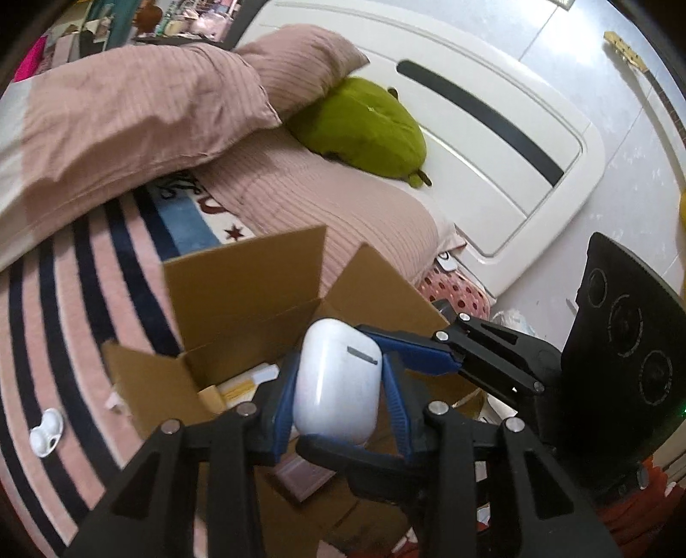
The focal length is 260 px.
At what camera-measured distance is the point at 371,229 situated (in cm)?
39.2

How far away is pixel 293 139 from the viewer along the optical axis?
1.774 feet

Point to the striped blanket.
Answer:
(64, 326)

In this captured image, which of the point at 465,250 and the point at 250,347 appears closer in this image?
the point at 250,347

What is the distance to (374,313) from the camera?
0.218 metres

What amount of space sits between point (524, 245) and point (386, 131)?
0.424 meters

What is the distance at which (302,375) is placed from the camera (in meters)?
0.090

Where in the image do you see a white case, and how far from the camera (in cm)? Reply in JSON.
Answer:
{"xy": [339, 384], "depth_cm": 9.0}

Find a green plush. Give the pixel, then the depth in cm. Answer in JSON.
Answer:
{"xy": [365, 128], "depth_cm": 47.2}

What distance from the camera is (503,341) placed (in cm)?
12.6

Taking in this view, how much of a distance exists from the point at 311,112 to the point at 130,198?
0.409 m

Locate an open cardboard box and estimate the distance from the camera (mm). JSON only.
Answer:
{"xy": [245, 274], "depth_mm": 166}

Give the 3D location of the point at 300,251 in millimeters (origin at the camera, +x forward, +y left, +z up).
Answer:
(196, 31, 29)

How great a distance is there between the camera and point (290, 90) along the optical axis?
0.373 m

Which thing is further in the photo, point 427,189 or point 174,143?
point 427,189

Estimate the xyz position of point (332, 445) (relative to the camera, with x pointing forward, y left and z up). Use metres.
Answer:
(0.072, 0.003, -0.048)

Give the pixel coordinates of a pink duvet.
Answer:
(129, 103)

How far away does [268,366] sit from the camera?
0.268 m

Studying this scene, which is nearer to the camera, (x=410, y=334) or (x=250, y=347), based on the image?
(x=410, y=334)

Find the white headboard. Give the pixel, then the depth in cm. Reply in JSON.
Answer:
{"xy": [493, 141], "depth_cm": 48.7}

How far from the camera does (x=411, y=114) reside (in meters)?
0.570

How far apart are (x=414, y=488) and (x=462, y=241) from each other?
25.08 inches

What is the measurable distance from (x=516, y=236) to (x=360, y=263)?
21.00 inches
